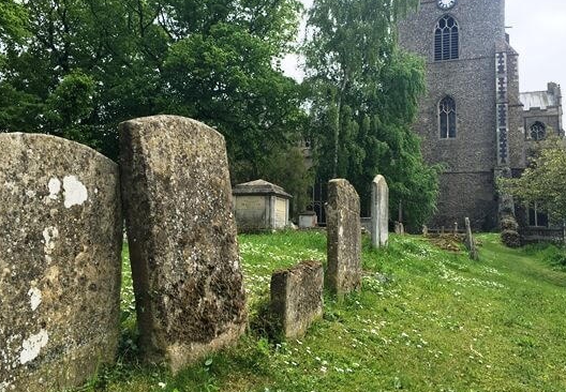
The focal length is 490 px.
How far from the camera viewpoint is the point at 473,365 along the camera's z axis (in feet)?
18.2

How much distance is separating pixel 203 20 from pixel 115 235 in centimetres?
2236

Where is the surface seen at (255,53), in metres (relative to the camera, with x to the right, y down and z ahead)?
(-1.29, -6.74, 22.80)

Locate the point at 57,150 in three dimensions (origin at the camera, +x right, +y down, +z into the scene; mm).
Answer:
(-1528, -309, 3279)

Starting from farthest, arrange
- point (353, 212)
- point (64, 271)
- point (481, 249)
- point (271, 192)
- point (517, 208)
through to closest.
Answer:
1. point (517, 208)
2. point (481, 249)
3. point (271, 192)
4. point (353, 212)
5. point (64, 271)

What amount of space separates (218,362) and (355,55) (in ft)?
75.4

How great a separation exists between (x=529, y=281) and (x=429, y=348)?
32.2 feet

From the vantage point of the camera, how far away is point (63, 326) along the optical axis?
3255 millimetres

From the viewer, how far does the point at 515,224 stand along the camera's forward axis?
29.9 m

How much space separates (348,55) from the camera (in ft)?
81.6

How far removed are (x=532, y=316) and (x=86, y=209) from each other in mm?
8228

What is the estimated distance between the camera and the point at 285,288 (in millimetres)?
4848

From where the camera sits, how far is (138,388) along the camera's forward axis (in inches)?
130

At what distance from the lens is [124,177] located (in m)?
3.71

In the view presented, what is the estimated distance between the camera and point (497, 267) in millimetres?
16178

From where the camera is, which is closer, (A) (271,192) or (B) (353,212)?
(B) (353,212)

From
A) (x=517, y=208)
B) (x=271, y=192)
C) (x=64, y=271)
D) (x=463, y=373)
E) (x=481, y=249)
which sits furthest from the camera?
(x=517, y=208)

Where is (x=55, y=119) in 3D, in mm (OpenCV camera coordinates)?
(-7672, -2582, 16305)

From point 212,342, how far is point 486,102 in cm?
3772

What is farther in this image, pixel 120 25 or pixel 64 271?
pixel 120 25

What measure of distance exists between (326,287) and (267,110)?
18.2 m

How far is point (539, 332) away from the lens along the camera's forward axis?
303 inches
